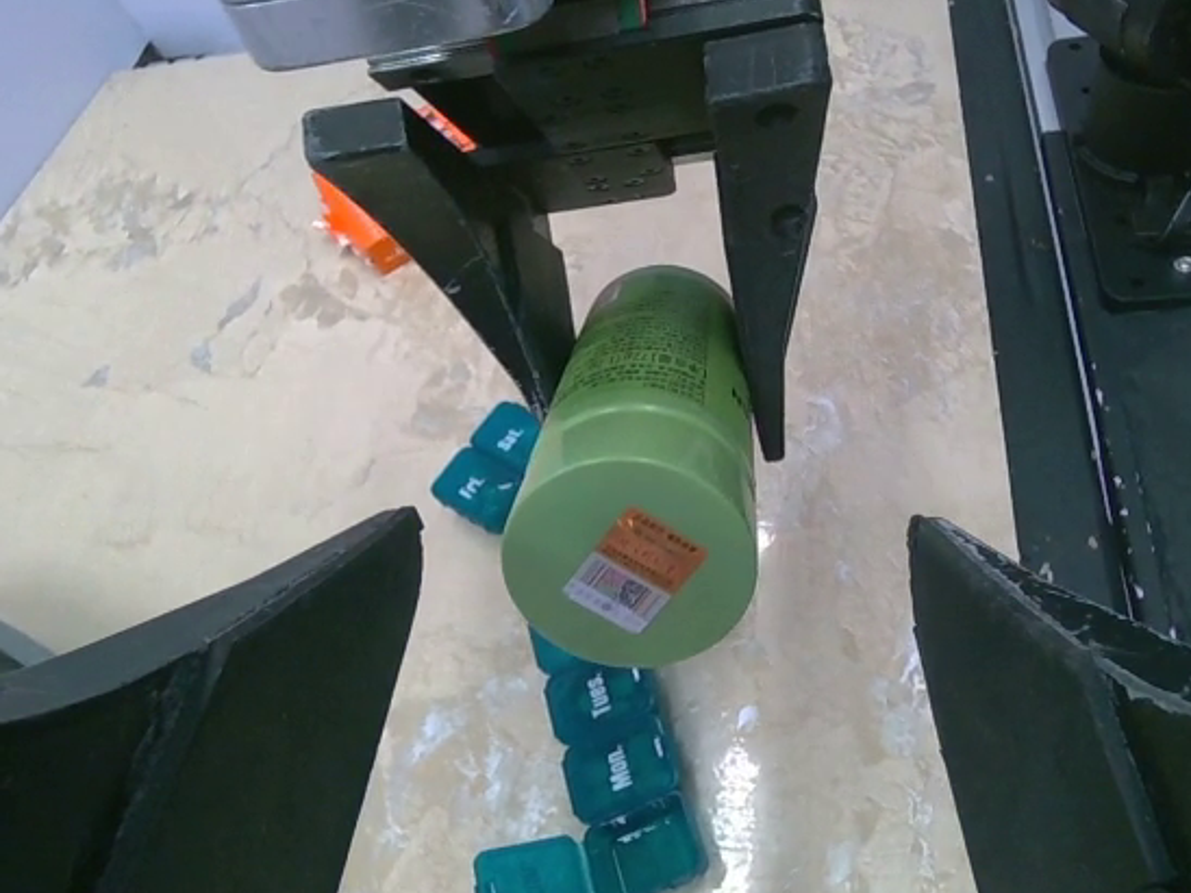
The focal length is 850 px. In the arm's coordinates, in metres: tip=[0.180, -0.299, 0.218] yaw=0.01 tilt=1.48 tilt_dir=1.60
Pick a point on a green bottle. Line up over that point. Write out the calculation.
Green bottle: at (631, 542)
Going straight down, the gripper lands at: (685, 579)
Error right in the image ~ -0.008 m
Error up in the image ~ 0.005 m
Image right, in the arm's axes = (cos(yaw), sin(yaw)) = (cos(0.01), sin(0.01)) = (1.000, 0.010)
Image up, in the arm's axes = (-sin(yaw), cos(yaw)) = (-0.010, 1.000)
Move = error right * image right + error up * image up = -0.008 * (1.000, 0.010) + 0.005 * (-0.010, 1.000) = (-0.008, 0.005) m
Target = tip + move = (0.180, -0.299) + (-0.008, 0.005) = (0.172, -0.294) m
Distance to move = sqrt((-0.008)**2 + 0.005**2) = 0.009 m
Lined up already (within 0.02 m)? 0.009 < 0.02, so yes
